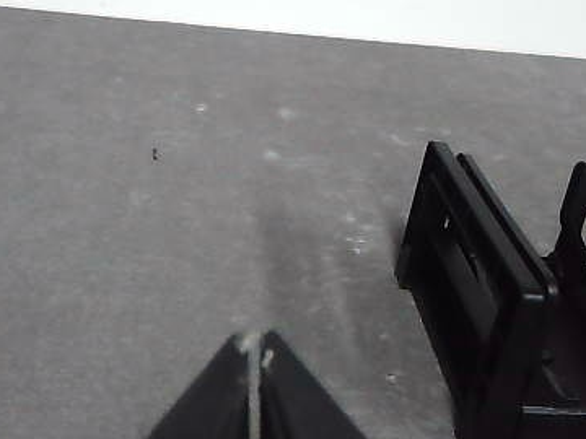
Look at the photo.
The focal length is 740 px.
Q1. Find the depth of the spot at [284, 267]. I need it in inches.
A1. 15.1

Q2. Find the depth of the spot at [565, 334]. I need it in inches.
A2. 14.3

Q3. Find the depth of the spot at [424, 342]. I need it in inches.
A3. 13.7

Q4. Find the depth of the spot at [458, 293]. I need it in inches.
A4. 12.6

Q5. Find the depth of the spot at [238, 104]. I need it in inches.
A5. 21.9

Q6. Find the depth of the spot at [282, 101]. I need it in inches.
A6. 22.5

